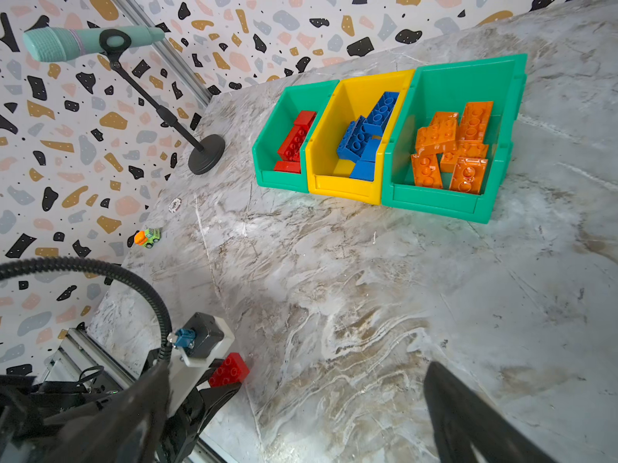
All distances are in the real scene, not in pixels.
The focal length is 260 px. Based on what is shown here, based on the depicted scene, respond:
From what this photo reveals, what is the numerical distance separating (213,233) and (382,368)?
393 mm

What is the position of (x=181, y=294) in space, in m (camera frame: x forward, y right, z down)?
(0.495, -0.250, 0.115)

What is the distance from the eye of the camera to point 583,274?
10.36 inches

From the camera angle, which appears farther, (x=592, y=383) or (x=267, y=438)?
(x=267, y=438)

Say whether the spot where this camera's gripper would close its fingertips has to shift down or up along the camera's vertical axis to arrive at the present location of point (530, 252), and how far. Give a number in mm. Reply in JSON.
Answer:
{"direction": "up", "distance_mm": 29}

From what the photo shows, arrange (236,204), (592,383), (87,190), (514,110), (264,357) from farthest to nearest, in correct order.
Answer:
(87,190)
(236,204)
(264,357)
(514,110)
(592,383)

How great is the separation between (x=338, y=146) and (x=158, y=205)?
517 mm

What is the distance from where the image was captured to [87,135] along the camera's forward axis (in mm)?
611

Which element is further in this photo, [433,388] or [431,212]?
[431,212]

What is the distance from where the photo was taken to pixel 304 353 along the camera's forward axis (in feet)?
1.131

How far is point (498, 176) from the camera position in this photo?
0.886 ft

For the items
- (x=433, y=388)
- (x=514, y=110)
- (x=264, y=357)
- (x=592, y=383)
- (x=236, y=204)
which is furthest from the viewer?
(x=236, y=204)

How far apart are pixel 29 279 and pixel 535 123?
966 mm

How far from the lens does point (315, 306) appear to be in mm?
366

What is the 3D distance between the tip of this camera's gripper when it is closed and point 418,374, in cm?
24.2

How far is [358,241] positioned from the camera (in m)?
0.381

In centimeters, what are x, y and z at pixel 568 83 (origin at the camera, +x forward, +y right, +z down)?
(34.8, 33.3, -17.8)

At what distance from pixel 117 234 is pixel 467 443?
2.744 ft

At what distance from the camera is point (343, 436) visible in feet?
0.945

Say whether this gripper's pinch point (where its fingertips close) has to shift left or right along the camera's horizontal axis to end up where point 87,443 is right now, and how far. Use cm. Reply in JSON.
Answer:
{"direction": "left", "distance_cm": 4.8}

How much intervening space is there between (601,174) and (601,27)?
0.221 metres

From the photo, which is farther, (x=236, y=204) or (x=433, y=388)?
(x=236, y=204)

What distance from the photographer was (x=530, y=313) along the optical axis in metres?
0.267

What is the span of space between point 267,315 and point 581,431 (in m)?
0.335

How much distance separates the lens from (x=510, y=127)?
273mm

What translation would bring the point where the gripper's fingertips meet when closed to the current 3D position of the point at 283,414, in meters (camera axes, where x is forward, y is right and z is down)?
(0.228, -0.029, 0.163)

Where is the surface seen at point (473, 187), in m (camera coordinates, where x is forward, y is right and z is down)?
(0.320, 0.197, -0.050)
